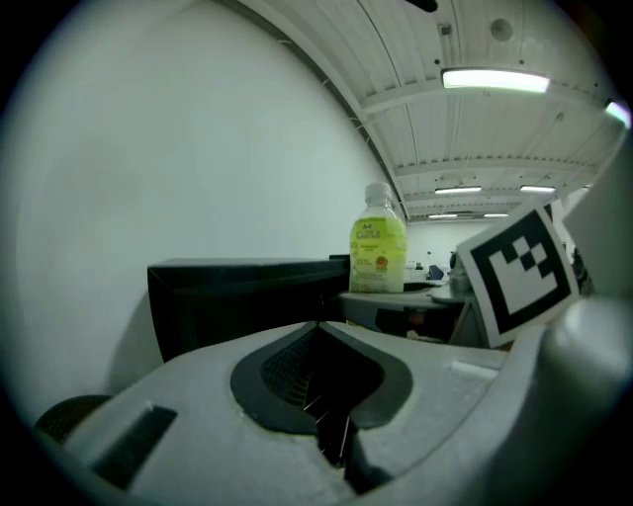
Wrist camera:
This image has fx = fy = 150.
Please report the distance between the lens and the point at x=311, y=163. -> Close to 86.8 cm.
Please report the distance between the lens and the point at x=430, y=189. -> Close to 350.8 cm.
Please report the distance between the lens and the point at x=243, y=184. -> Close to 52.7 cm.
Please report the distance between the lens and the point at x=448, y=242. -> Close to 507.7 cm.
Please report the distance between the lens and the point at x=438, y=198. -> Close to 368.1 cm.
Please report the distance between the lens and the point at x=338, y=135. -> Close to 119.0 cm.
